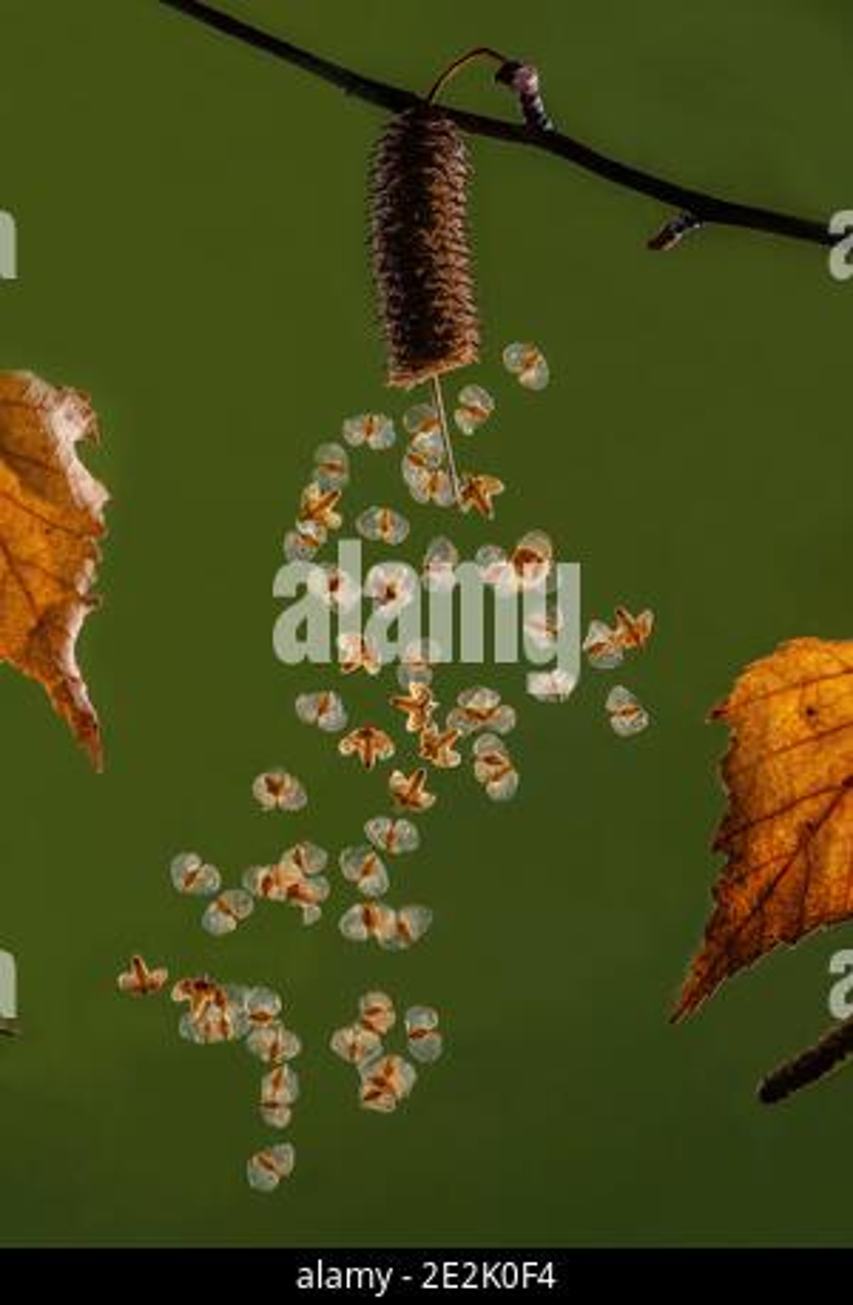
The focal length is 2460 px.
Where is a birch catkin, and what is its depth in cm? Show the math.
Pixel: (422, 248)
Edges: (416, 106), (427, 379)
Apparent size = √((427 − 416)² + (379 − 106)²) = 273 px
True size ≈ 2.3 cm
Depth = focal length × true size / apparent size = 2460 × 2.3 / 273 = 20.7 cm
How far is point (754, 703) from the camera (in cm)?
20.6
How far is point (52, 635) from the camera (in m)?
0.205
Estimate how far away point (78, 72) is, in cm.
31.0
